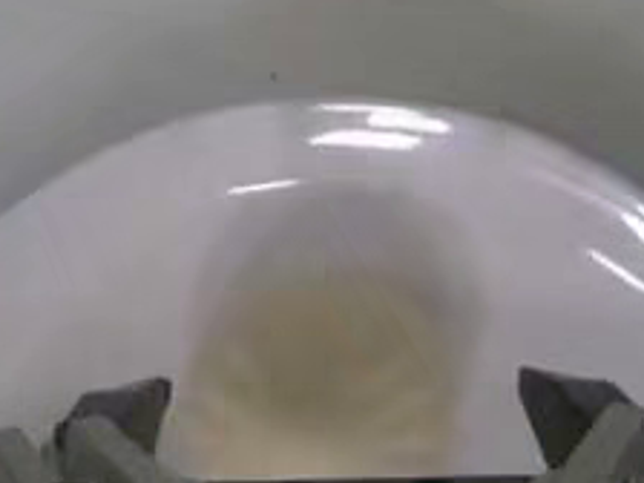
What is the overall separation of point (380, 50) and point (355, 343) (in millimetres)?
97

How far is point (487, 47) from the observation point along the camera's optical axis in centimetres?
31.6

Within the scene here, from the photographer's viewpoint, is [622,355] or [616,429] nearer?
[616,429]

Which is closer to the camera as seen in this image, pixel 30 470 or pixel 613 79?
pixel 30 470

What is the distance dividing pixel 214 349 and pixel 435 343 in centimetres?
6.9

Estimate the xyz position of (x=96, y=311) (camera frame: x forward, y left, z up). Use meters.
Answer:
(0.297, 0.070, -0.021)

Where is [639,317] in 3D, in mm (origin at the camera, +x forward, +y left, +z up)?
(301, -100, -24)

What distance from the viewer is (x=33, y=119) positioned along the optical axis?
12.28 inches

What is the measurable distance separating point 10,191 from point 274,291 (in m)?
0.09

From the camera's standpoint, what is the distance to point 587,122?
1.031ft

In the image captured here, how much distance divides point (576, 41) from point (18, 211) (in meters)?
0.19

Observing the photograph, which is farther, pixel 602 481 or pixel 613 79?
pixel 613 79

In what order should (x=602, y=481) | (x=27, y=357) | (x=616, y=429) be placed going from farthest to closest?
(x=27, y=357) > (x=616, y=429) > (x=602, y=481)

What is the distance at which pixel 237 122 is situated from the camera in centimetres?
29.6

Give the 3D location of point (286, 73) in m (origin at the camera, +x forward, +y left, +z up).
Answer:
(0.314, 0.012, 0.056)

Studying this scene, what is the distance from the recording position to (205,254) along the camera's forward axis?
300 millimetres

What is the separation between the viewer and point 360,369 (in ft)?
0.99

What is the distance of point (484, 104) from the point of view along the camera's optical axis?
0.31 metres

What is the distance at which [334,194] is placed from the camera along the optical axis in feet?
0.99

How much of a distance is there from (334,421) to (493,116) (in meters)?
0.11

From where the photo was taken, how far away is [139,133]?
0.31 meters

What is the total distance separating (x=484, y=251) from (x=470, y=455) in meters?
0.06

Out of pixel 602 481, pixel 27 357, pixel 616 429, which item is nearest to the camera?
pixel 602 481
